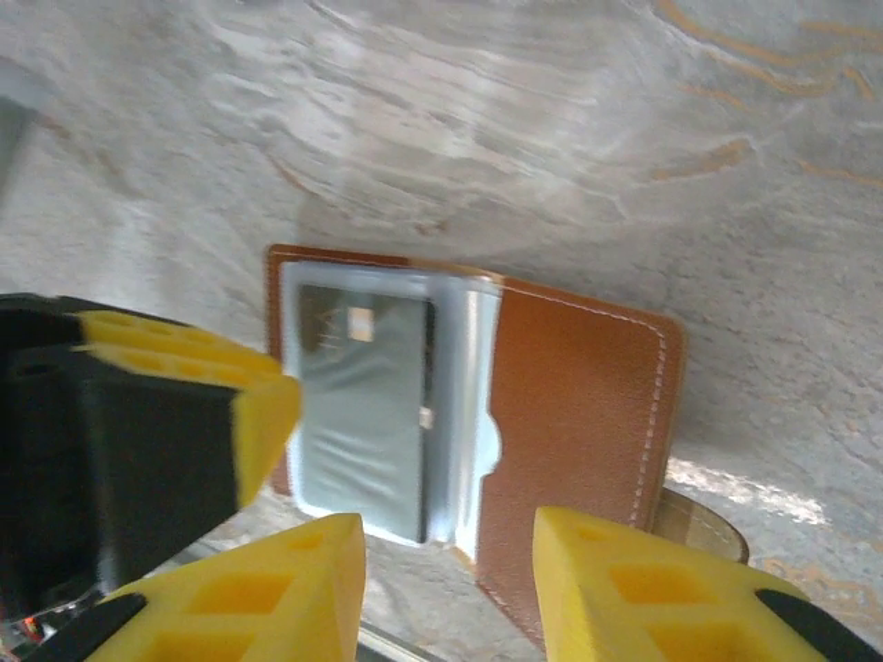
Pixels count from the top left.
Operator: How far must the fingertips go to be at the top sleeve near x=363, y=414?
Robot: 9.8 centimeters
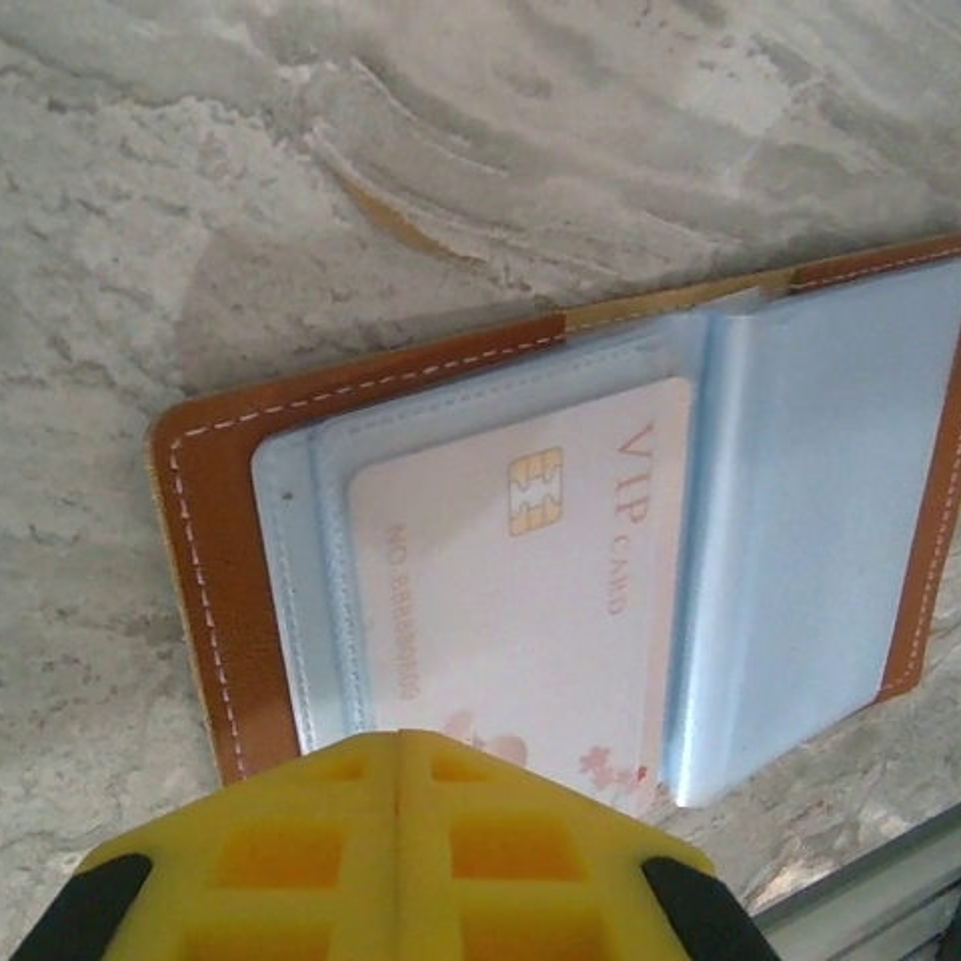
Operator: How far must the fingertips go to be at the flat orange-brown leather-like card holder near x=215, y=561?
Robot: 3.3 centimeters
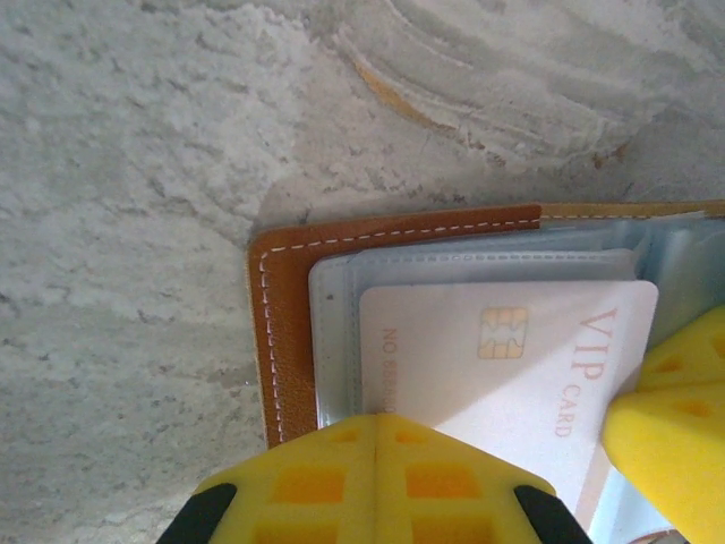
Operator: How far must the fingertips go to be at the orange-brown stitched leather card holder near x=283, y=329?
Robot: 3.2 centimeters
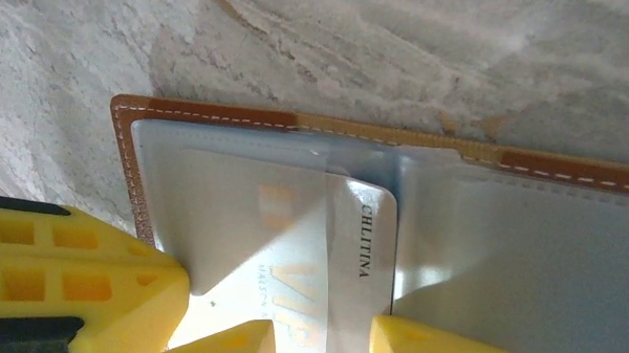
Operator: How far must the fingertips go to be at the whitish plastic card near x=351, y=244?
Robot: 2.4 centimeters
